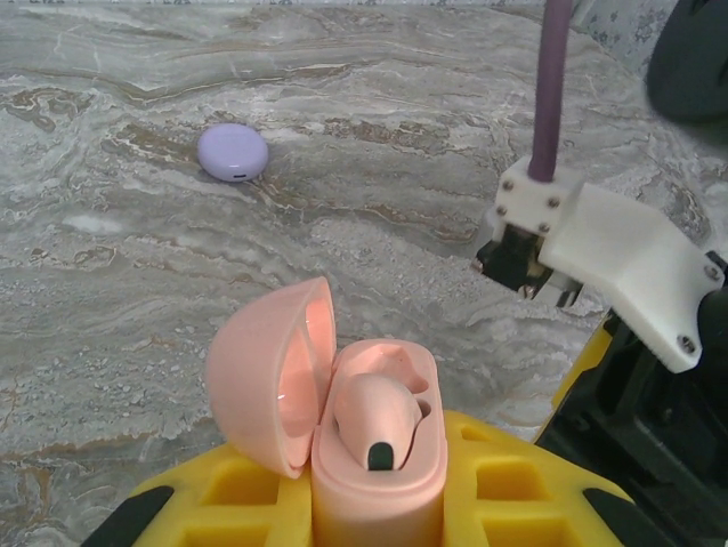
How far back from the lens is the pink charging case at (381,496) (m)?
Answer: Approx. 0.058m
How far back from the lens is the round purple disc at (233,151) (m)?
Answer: Approx. 0.315m
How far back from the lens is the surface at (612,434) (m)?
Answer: Approx. 0.125m
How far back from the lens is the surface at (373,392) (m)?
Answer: Approx. 0.065m
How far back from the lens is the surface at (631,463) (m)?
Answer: Approx. 0.138m
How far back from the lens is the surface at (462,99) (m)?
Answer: Approx. 0.461m
